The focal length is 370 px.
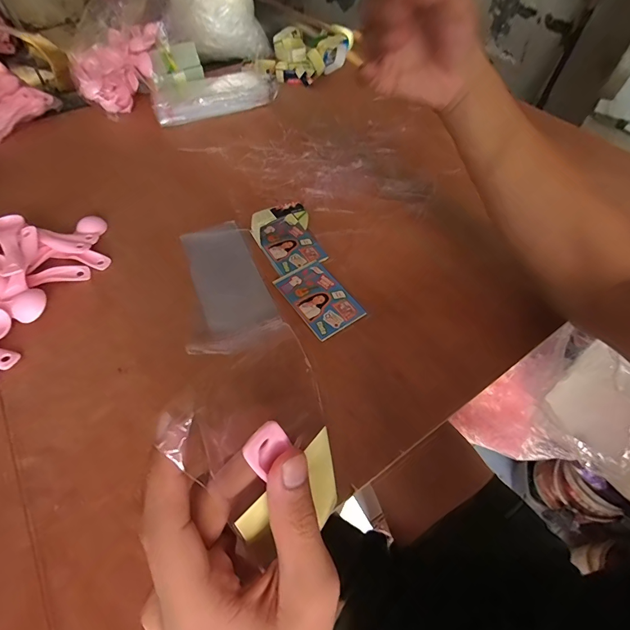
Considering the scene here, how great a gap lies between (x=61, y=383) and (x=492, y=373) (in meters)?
0.41

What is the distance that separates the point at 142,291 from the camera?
41.1 cm

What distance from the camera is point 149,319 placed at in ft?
1.29

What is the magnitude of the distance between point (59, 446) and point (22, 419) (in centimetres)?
4.6

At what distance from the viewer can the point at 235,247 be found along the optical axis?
17.67 inches

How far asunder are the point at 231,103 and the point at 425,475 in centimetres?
65.5

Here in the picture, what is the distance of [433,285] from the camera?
0.42 m

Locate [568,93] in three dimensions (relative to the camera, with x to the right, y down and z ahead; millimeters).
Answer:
(705, -616, 1014)

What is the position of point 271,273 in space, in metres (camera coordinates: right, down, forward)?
(-0.050, -0.048, 0.423)

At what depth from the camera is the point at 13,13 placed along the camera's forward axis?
76.5 cm

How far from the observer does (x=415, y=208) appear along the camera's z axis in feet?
1.59

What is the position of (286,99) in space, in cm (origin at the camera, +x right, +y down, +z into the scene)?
(-5.4, -40.8, 69.3)

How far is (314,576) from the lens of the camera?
14.9 cm

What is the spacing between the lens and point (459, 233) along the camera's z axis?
44.8 centimetres

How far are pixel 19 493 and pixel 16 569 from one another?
0.177ft

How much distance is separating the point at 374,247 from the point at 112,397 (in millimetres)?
326

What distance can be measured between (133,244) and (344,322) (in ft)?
0.93

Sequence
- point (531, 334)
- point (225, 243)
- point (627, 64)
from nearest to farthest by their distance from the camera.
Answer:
1. point (531, 334)
2. point (225, 243)
3. point (627, 64)

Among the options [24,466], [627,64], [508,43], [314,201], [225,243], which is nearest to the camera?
[24,466]

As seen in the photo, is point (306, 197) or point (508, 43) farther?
point (508, 43)

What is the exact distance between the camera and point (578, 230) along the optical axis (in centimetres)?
30.4

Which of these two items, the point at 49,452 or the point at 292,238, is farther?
the point at 292,238
